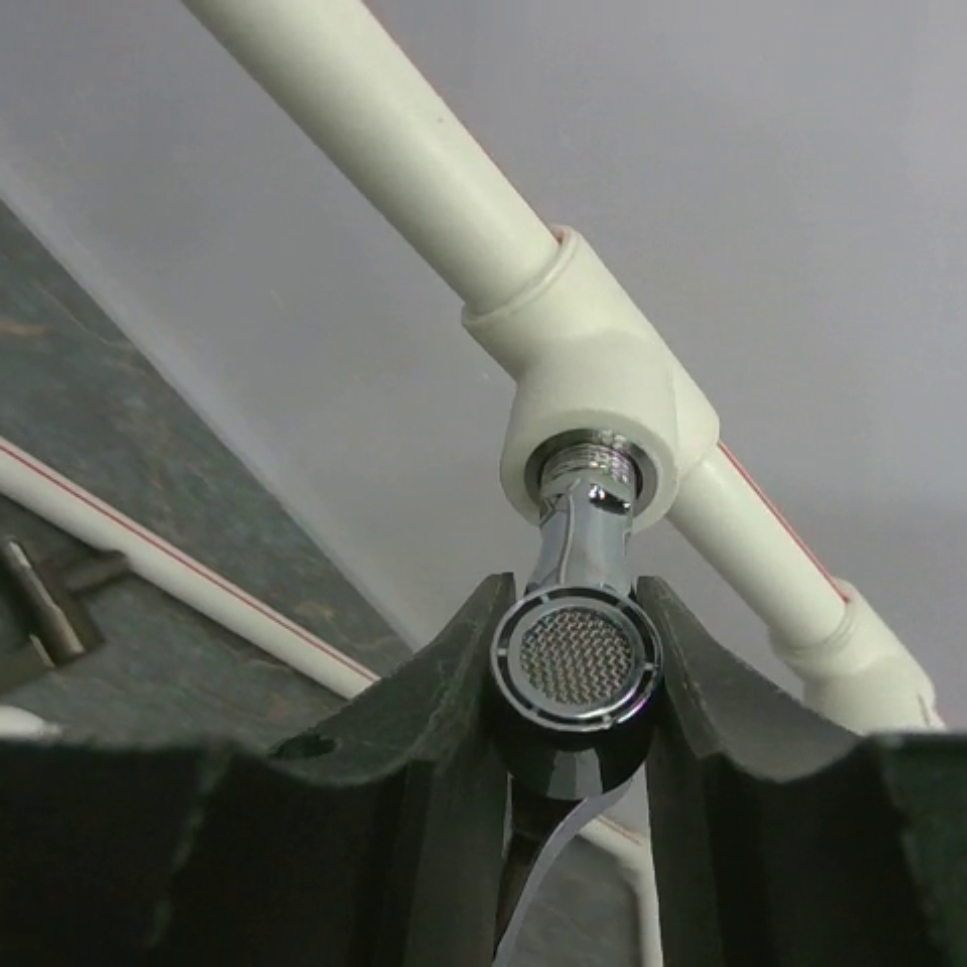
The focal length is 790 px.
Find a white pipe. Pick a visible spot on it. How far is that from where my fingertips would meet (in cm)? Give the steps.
Where the fingertips would meet: at (576, 595), depth ≈ 14.9 cm
White pipe: at (319, 55), depth ≈ 13.8 cm
Ahead = object depth - fingertip depth = 13.8 - 14.9 = -1.1 cm
Right of the fingertips ≈ -4.6 cm
Down from the fingertips ≈ -9.7 cm
Distance = sqrt(ahead^2 + right^2 + down^2) = sqrt((-1.1)^2 + (-4.6)^2 + (-9.7)^2) = 10.8 cm
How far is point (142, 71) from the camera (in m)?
0.52
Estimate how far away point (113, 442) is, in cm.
52.1
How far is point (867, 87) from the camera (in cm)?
46.6
